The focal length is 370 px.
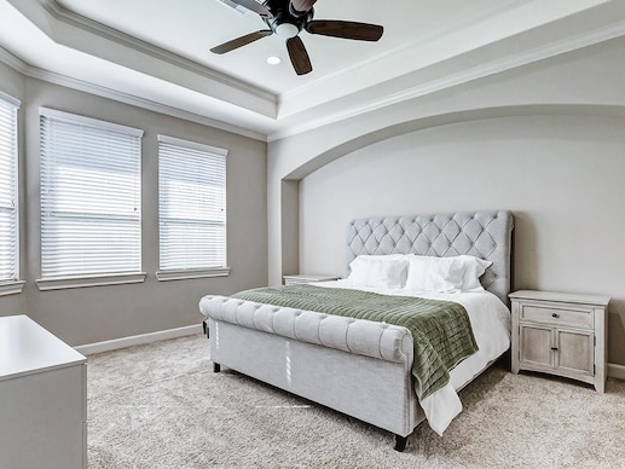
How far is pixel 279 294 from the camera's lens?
3.29 metres

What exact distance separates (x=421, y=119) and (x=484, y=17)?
44.1 inches

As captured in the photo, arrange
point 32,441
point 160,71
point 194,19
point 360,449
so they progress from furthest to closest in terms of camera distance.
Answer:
1. point 160,71
2. point 194,19
3. point 360,449
4. point 32,441

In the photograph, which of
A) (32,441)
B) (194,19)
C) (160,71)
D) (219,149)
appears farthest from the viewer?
(219,149)

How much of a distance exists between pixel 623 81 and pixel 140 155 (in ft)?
15.2

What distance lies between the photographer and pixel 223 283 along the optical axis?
5227 mm

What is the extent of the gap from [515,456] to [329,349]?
1.19m

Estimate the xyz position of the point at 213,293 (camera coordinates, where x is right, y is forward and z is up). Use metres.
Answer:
(-1.37, 5.12, -0.81)

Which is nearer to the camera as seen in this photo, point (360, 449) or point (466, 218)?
point (360, 449)

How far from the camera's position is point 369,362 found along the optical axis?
2310 mm

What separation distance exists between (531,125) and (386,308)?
8.66ft

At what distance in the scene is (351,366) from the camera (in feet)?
7.88

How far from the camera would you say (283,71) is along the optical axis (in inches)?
165

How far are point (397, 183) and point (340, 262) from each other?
1.39 m

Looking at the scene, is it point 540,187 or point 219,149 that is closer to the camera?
point 540,187

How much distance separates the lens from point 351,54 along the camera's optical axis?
150 inches

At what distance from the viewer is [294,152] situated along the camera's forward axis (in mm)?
5447

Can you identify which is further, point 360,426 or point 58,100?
point 58,100

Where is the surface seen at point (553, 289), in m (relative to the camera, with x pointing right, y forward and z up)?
(2.33, 3.74, -0.54)

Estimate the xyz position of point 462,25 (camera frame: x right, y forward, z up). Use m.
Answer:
(1.29, 3.32, 1.81)

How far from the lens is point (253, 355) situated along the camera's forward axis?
10.0ft

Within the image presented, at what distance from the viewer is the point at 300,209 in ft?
19.4

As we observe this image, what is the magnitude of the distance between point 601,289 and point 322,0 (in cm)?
350
